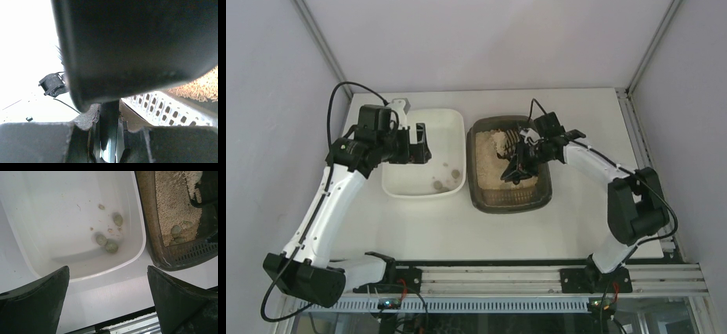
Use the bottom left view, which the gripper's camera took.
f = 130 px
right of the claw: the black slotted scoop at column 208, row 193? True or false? true
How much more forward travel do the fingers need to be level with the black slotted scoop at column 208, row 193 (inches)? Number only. 12.5
